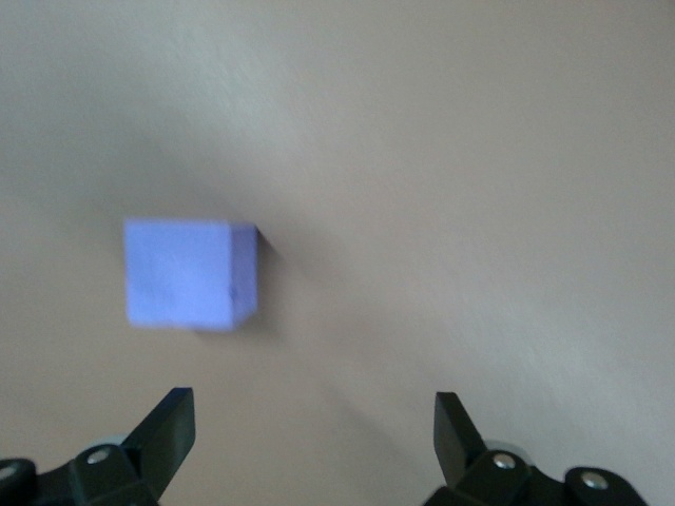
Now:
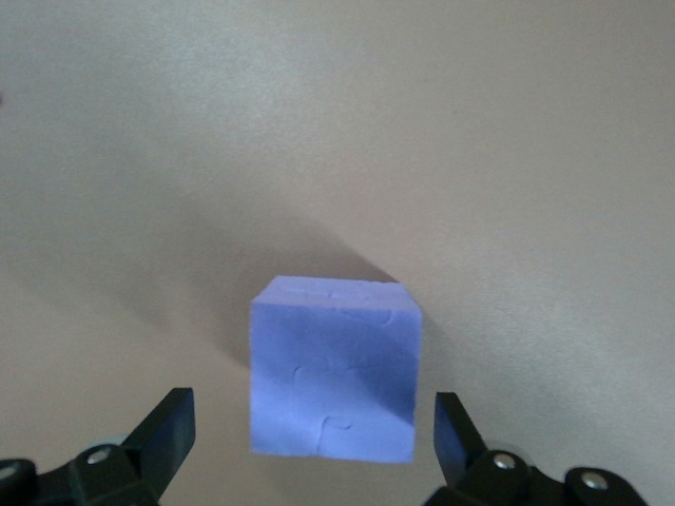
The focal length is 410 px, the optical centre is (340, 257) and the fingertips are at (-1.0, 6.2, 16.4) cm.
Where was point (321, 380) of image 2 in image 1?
[169, 271]
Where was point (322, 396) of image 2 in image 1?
[170, 282]
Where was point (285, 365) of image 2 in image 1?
[147, 265]
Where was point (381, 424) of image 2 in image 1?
[207, 296]
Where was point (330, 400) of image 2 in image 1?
[175, 284]
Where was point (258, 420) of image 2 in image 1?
[133, 301]
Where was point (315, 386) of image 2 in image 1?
[166, 276]
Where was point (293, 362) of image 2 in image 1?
[152, 262]
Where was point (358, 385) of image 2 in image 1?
[192, 272]
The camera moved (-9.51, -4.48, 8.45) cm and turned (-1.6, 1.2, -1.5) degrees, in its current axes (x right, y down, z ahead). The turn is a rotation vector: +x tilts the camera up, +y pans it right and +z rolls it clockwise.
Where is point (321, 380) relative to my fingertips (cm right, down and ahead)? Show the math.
Match in image 1: (169, 271)
Lens distortion: small
Corrected for the turn = (169, 271) rotated by (1.6, -1.2, 1.5) degrees = (159, 255)
Disparity in x = 159 − 321 = -162 px
Pixels from centre = 159 − 340 = -181 px
Depth = (focal length × move right − pixels from centre × move ahead) / disparity = (410 × (-9.51) − (-181) × 8.45) / (-162) = (-3899.1 − (-1529.45)) / (-162) = -2369.65 / (-162) = 14.6 cm
Right of the camera = (x − centre x) × depth / focal length = (321 − 340) × 14.6 / 410 = -0.7 cm
Down from the camera = (y − centre y) × depth / focal length = (380 − 257) × 14.6 / 410 = 4.4 cm
From the fingertips = (right, down, depth) − fingertips = (-0.7, 4.4, 14.6) − (-1.0, 6.2, 16.4) = (0.3, -1.8, -1.8) cm
Between the fingers? no
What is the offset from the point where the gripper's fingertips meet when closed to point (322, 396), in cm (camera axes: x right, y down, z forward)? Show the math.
Match in image 1: (170, 282)
Lens distortion: small
Corrected for the turn = (170, 282) rotated by (1.6, -1.2, 1.5) degrees = (160, 266)
Disparity in x = 160 − 322 = -162 px
Pixels from centre = 160 − 340 = -180 px
Depth = (focal length × move right − pixels from centre × move ahead) / disparity = (410 × (-9.51) − (-180) × 8.45) / (-162) = (-3899.1 − (-1521)) / (-162) = -2378.1 / (-162) = 14.7 cm
Right of the camera = (x − centre x) × depth / focal length = (322 − 340) × 14.7 / 410 = -0.6 cm
Down from the camera = (y − centre y) × depth / focal length = (396 − 257) × 14.7 / 410 = 5.0 cm
From the fingertips = (right, down, depth) − fingertips = (-0.6, 5.0, 14.7) − (-1.0, 6.2, 16.4) = (0.4, -1.2, -1.7) cm
Between the fingers? maybe
